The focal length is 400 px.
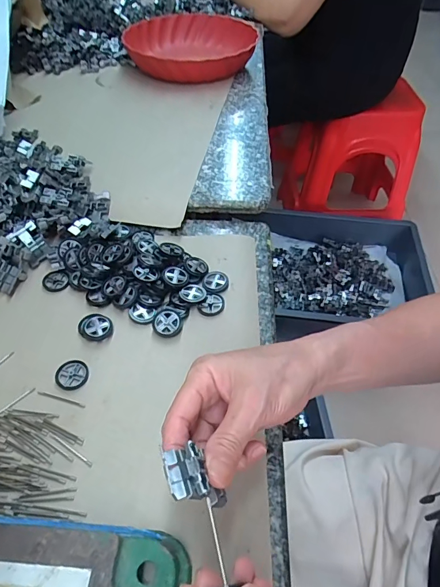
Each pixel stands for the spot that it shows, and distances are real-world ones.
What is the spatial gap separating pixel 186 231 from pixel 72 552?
33.8cm

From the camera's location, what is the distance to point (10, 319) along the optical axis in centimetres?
39.4

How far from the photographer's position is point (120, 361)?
0.368 metres

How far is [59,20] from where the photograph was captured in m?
0.764

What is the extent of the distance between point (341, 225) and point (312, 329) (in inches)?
15.94

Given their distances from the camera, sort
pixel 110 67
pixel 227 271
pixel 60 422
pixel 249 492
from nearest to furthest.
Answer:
pixel 249 492
pixel 60 422
pixel 227 271
pixel 110 67

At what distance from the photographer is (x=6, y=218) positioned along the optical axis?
0.451 m

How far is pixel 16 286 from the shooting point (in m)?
0.423

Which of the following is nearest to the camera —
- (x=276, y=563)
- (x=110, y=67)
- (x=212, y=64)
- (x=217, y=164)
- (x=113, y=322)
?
(x=276, y=563)

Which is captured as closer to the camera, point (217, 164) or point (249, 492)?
point (249, 492)

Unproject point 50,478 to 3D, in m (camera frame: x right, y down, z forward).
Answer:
(-0.127, 0.138, 0.301)

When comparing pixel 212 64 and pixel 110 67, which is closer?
pixel 212 64

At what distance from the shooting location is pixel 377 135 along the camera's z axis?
1172 mm

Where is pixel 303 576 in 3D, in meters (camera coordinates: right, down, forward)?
(0.088, 0.296, 0.422)

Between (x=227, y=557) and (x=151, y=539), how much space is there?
0.053m

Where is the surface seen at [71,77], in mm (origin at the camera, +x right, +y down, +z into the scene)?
(-268, -388, 727)

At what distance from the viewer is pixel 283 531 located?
28.3 centimetres

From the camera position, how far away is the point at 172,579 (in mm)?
240

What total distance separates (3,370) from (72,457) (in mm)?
108

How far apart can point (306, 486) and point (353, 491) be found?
0.048 metres

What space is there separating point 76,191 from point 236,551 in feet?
1.336

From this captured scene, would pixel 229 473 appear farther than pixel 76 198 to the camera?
No

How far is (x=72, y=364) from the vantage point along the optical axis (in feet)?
1.184
